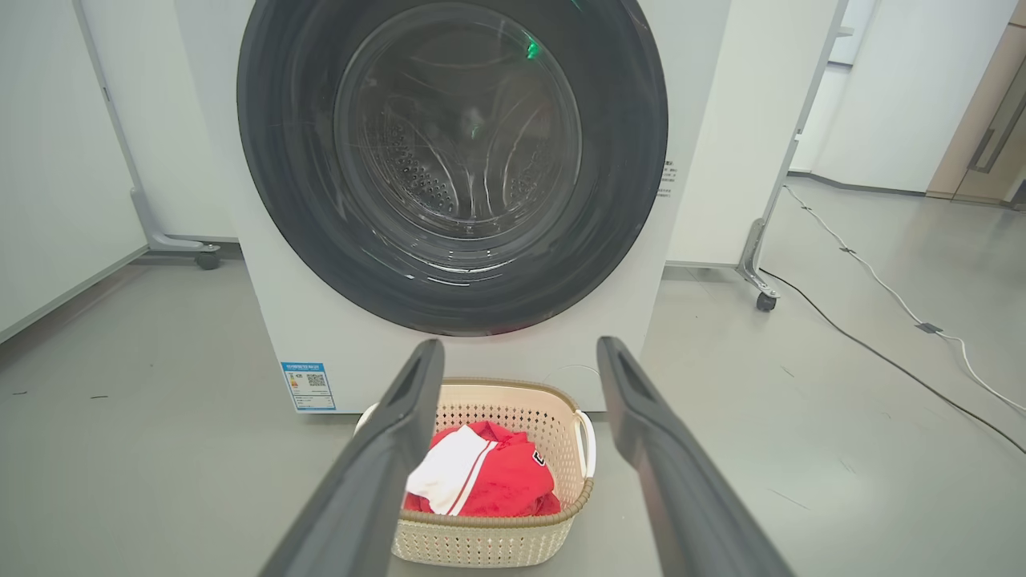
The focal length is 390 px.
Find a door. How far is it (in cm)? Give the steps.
Position in the image: (624, 161)
Endpoints: (249, 168), (662, 168)
Span in the image = 662 - 249 = 413 px
Physical span ≈ 48.2 cm
Depth = focal length · physical span / span in the image = 390 · 48.2 / 413 = 45.5 cm
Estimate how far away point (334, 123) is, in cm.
46.3
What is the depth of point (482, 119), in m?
0.50
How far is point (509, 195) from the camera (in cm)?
54.3
